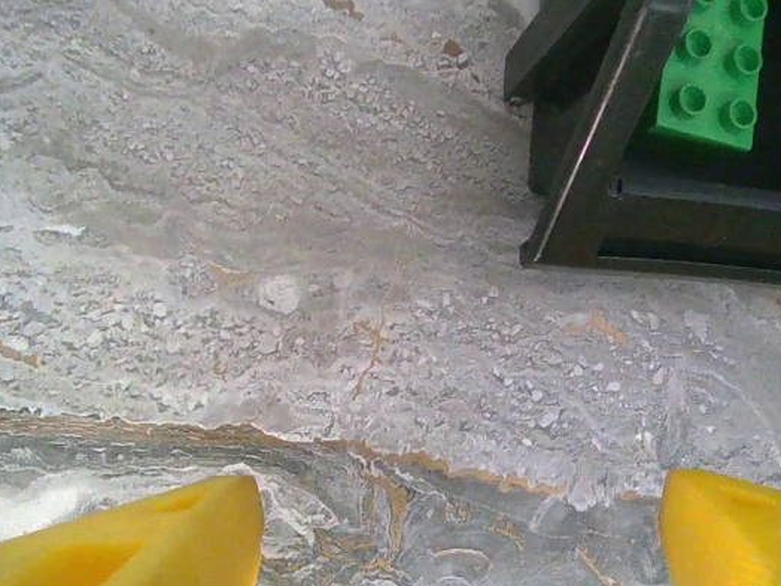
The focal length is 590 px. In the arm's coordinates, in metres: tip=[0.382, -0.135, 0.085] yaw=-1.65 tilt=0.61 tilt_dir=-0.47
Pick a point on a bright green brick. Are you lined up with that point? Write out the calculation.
Bright green brick: pixel (711, 39)
Where the gripper would land, going straight down: (393, 443)
Gap right in the picture ≈ 0.083 m
Gap up in the picture ≈ 0.111 m
Picture right, in the arm's axes = (cos(yaw), sin(yaw)) = (cos(-1.65), sin(-1.65)) = (-0.079, -0.997)
Picture up, in the arm's axes = (-sin(yaw), cos(yaw)) = (0.997, -0.079)
Move = gap right × picture right + gap up × picture up = 0.083 × (-0.079, -0.997) + 0.111 × (0.997, -0.079) = (0.104, -0.092) m
Target = tip + move = (0.382, -0.135) + (0.104, -0.092) = (0.486, -0.227) m
Length of the move = √(0.104² + (-0.092)²) = 0.139 m
Lined up (within 0.02 m)? 0.139 ≥ 0.02, so no
